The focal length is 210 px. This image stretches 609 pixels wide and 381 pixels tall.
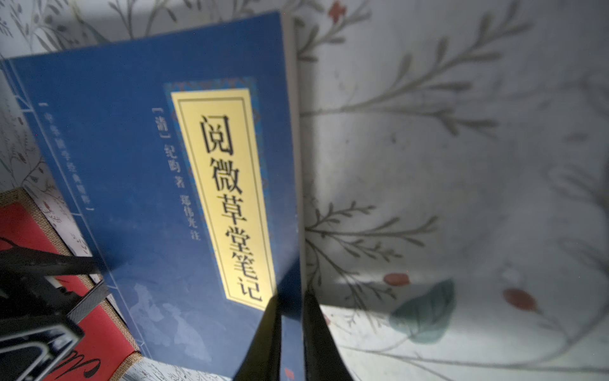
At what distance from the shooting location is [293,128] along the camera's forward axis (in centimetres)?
6.1

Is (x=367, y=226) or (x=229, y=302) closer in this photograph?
(x=367, y=226)

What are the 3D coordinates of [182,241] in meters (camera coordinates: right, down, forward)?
(-0.051, 0.023, 0.095)

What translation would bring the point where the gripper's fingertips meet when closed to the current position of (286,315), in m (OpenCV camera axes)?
(-0.004, 0.000, -0.004)

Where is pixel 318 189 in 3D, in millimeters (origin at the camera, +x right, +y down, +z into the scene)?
(8, 1, 77)

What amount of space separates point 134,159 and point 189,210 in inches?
1.11

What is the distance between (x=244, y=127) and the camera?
6.4cm

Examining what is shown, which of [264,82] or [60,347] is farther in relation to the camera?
[60,347]

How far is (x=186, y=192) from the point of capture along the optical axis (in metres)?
0.083

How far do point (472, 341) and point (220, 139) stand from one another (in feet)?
0.352

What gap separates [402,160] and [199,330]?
0.133 meters

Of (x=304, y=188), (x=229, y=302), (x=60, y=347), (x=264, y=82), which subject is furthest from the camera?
(x=60, y=347)

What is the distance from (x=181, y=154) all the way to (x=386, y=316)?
0.098 meters

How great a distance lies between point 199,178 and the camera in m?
0.078

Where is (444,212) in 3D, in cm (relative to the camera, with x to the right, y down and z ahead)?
(4.4, 0.7, 6.2)

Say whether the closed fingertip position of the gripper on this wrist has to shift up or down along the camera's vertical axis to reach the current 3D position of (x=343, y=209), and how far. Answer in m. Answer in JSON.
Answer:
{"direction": "up", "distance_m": 0.043}

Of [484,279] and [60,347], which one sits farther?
[60,347]

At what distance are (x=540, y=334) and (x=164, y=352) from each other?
0.195 m

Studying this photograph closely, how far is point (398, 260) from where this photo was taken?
0.074 m

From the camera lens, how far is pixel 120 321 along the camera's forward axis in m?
0.282

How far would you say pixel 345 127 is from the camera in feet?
0.211

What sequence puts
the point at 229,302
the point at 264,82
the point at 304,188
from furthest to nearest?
the point at 229,302 > the point at 304,188 > the point at 264,82

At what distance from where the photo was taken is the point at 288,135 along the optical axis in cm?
6.1

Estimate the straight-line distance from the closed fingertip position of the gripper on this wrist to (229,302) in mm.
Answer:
33

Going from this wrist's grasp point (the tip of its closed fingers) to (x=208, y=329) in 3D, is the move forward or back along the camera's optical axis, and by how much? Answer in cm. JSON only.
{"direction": "forward", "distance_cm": 2.2}

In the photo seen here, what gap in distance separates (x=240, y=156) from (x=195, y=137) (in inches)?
0.67

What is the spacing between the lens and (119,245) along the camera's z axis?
0.112 meters
